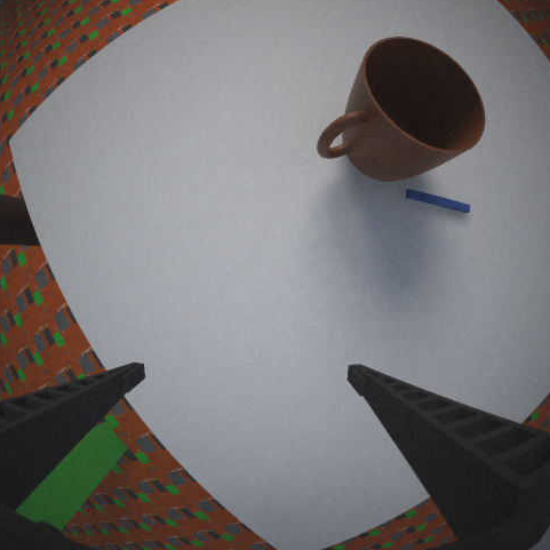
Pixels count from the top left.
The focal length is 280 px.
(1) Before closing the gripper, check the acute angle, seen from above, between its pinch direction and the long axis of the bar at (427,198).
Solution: approx. 7 degrees
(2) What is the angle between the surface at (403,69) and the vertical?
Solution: approx. 2 degrees
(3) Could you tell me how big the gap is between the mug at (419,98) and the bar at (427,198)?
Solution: approx. 0.01 m
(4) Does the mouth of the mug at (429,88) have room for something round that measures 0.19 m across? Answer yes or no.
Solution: no
